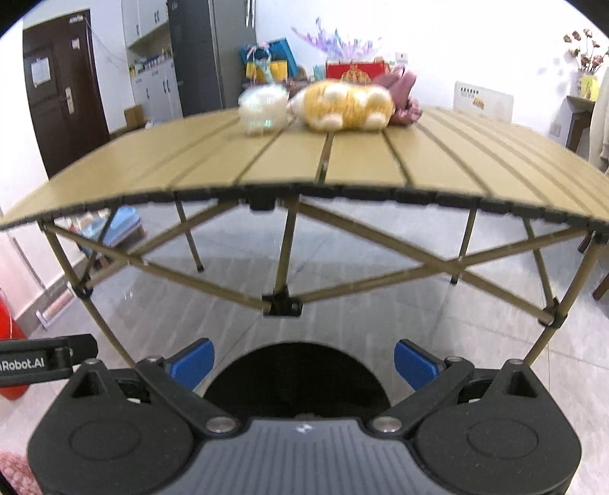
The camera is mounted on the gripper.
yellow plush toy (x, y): (x=345, y=104)
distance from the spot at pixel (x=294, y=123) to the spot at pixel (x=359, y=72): 144 centimeters
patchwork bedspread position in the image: not found
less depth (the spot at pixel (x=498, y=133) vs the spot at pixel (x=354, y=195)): the spot at pixel (x=354, y=195)
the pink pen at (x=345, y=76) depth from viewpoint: not in frame
